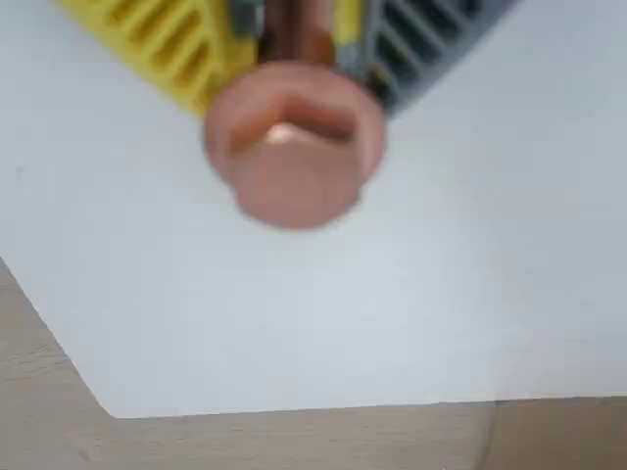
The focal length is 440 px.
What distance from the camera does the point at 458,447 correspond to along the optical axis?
0.31 metres

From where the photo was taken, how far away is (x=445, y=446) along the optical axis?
307 mm

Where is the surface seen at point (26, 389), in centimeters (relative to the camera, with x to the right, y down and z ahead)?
(-17.6, 10.2, 28.5)

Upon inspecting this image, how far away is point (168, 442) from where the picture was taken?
0.911 ft

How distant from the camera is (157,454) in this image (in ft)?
0.89

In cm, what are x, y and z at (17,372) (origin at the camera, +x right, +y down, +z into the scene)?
(-18.6, 9.3, 29.1)

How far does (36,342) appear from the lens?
30.7 centimetres

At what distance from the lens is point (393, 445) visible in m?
0.30

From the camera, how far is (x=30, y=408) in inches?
10.90

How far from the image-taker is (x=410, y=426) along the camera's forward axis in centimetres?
31.3

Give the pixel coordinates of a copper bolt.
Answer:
(295, 147)
